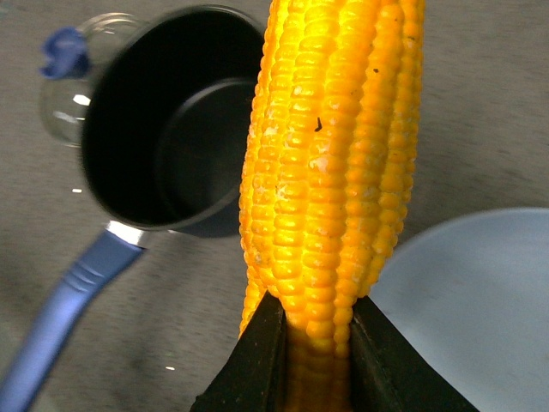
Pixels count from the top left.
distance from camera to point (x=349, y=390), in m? 0.080
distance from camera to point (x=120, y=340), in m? 0.311
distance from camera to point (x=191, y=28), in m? 0.261
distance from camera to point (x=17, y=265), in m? 0.380
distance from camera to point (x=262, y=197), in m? 0.087
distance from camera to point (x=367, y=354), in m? 0.069
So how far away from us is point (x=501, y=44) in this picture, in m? 0.251
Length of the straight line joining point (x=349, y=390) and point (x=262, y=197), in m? 0.050
